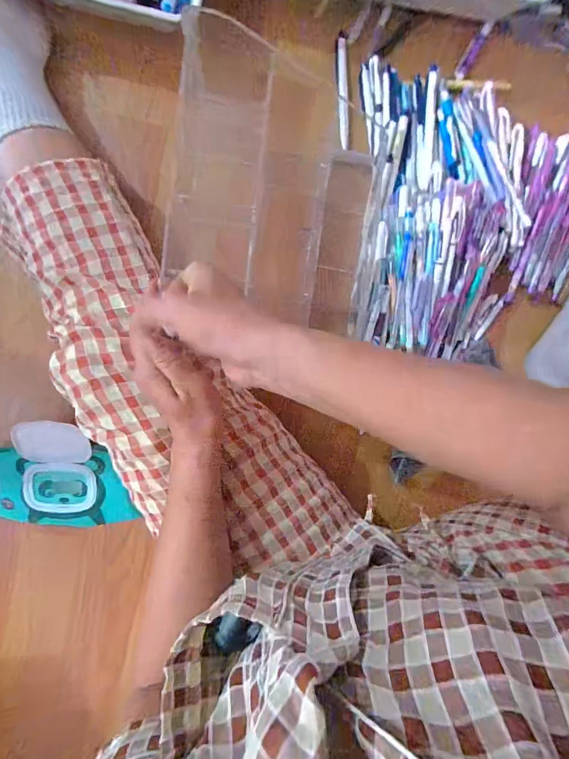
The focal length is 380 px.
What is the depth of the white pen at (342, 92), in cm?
47.4
